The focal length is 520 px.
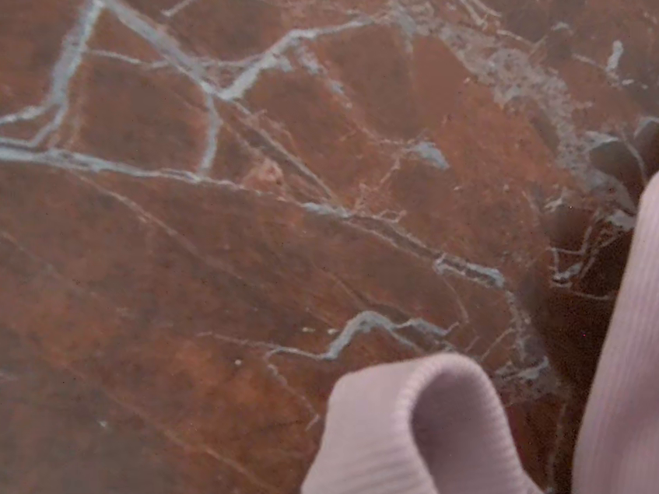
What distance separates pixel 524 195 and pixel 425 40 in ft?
0.148

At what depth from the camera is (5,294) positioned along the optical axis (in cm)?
11.5

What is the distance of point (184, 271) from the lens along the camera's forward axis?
0.119 metres

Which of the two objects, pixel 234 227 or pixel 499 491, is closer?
pixel 499 491

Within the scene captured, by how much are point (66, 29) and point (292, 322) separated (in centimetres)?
7.4

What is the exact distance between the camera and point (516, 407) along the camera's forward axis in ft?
0.397

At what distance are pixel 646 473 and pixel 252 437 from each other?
0.086 m

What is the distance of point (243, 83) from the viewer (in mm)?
127

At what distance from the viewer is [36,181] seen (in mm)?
119

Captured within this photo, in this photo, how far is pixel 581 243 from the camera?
13.0 centimetres

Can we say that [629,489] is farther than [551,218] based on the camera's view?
No

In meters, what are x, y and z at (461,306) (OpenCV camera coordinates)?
(0.032, 0.014, 0.123)

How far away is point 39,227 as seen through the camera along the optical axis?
0.117 m

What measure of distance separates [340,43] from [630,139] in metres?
0.084

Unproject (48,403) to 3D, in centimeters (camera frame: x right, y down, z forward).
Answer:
(-5.1, 2.8, 11.2)

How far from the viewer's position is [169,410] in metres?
0.114

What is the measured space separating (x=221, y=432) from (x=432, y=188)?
0.069 meters

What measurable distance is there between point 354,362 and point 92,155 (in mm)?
68

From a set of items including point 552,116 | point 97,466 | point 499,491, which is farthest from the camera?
point 552,116

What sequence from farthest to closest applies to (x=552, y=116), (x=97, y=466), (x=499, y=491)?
(x=552, y=116) → (x=97, y=466) → (x=499, y=491)

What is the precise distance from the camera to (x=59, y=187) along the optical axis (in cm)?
11.9

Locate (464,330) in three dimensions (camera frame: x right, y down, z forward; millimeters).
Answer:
(33, 19, 123)
